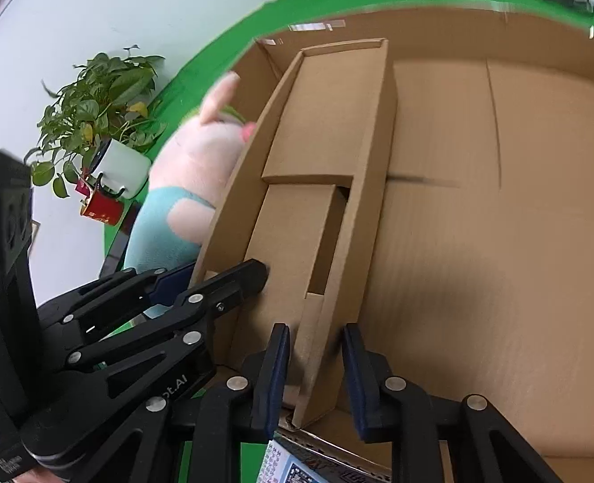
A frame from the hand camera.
**Question:** The red cup at (102, 209) is it farther from camera than the point at (228, 336)? Return JSON.
**Answer:** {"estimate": true}

**Question:** The point at (270, 257) vs the point at (265, 367), which is nearer the lens? Return JSON.
**Answer:** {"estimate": "point at (265, 367)"}

**Question:** How far does the camera sit from the point at (138, 259) in centimeters? Return JSON.
**Answer:** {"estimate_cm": 17.8}

**Question:** what depth is the point at (314, 438) at
(in centimeters) Return JSON.
**Answer:** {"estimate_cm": 11.7}

**Question:** Length of the straight line joining the red cup at (102, 209) and the point at (265, 367) in centimeters? Return JSON.
**Answer:** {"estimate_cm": 59.5}

**Question:** Depth-wise, the point at (425, 152) or the point at (357, 286): which comes first? Return JSON.
**Answer:** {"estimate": "point at (357, 286)"}

**Question:** Measure the straight-line distance from the point at (270, 257) to the point at (138, 259). (in centimeters) Return JSON.
**Answer:** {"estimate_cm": 10.0}

